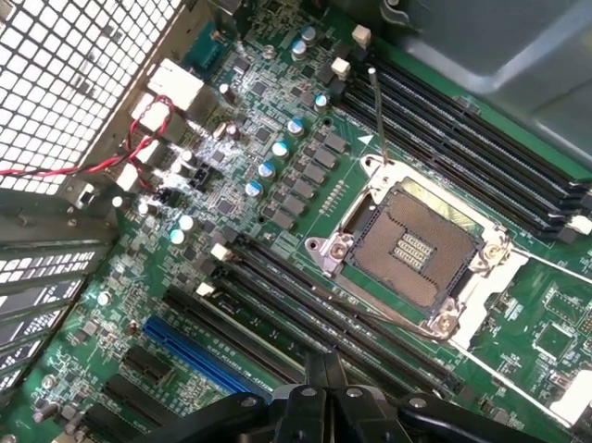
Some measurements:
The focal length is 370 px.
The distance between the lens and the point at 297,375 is 7.9 inches.
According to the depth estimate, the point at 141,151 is 7.7 inches from the camera.
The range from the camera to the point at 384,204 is 8.0 inches.
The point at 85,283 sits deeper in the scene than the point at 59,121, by 2.3 inches.
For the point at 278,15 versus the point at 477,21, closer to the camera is the point at 477,21.
